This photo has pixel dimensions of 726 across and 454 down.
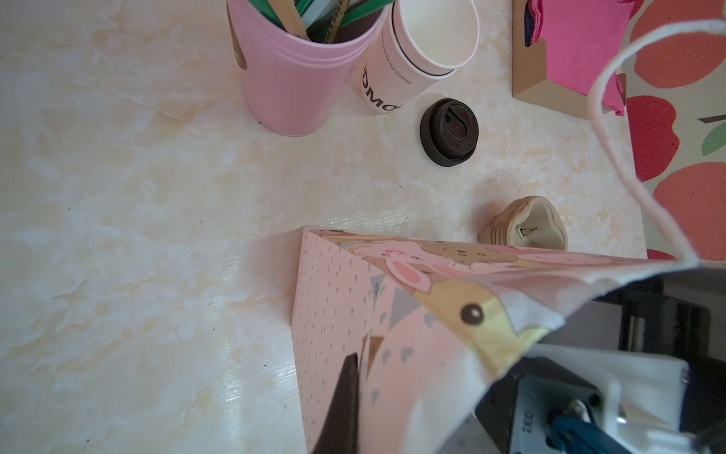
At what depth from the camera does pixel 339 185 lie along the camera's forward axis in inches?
12.75

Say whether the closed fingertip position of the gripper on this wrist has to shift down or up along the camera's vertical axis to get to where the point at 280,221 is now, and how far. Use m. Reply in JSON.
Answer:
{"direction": "up", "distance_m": 0.051}

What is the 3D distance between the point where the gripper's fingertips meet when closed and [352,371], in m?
0.014

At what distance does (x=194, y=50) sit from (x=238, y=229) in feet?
0.608

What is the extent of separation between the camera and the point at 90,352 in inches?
9.23

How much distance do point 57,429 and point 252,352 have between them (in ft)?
0.539

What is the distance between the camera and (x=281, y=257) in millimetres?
296

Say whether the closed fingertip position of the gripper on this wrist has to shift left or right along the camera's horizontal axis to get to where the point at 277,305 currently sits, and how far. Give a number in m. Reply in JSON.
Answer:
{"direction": "left", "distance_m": 0.091}

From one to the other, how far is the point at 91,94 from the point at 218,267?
0.634 ft

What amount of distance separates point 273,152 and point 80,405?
0.941 ft

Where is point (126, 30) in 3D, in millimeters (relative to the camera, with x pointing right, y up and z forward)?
(-230, 179, 253)

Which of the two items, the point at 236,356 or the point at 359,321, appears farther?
the point at 236,356

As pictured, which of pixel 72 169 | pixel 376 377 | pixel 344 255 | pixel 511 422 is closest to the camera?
pixel 376 377

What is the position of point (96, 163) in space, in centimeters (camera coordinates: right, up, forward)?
(-24.8, 5.2, 24.1)

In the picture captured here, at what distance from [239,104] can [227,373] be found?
0.908 ft

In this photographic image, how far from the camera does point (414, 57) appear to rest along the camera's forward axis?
229mm

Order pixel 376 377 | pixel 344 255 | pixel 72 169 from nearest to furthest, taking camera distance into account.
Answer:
pixel 376 377, pixel 344 255, pixel 72 169

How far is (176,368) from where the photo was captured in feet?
0.843

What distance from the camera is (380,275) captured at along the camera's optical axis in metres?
0.094

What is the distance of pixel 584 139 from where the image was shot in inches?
19.63

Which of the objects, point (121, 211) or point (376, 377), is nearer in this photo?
point (376, 377)

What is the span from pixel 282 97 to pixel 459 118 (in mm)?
254

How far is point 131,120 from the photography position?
25.2 cm

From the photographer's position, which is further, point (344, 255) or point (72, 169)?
point (72, 169)

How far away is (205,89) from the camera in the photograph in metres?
0.275

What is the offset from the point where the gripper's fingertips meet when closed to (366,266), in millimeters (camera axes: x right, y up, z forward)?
(5, 33, 13)

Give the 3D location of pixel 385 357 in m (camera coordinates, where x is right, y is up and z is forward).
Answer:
(0.008, -0.036, 0.073)
